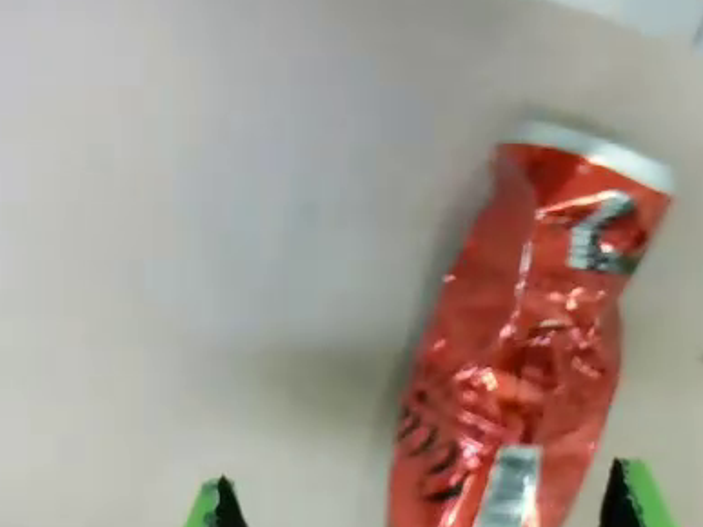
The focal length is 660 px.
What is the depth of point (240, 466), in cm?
21.8
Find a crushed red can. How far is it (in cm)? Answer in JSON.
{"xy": [516, 364], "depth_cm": 16.0}
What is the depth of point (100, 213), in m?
0.192
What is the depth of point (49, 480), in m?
0.220
